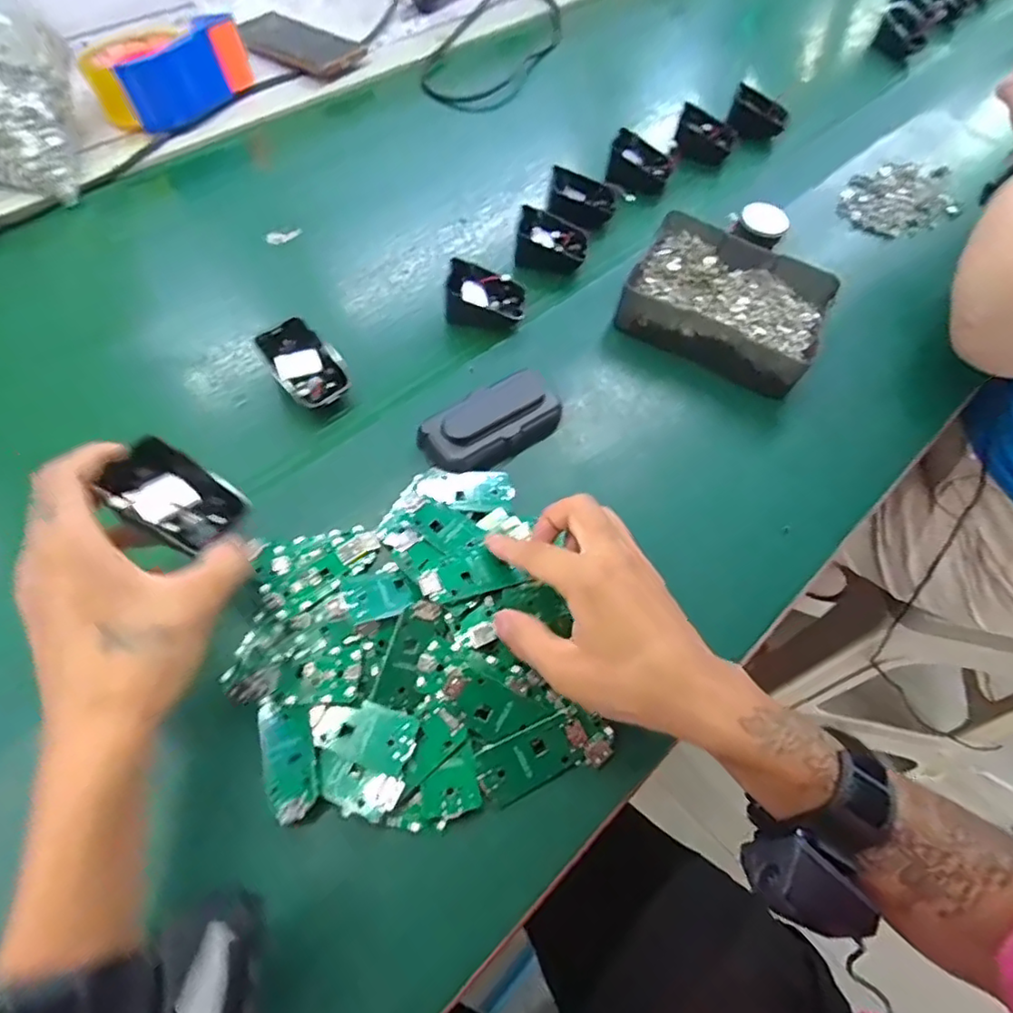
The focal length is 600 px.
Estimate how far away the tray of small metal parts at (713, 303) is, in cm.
51.1
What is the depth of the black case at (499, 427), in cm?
43.4
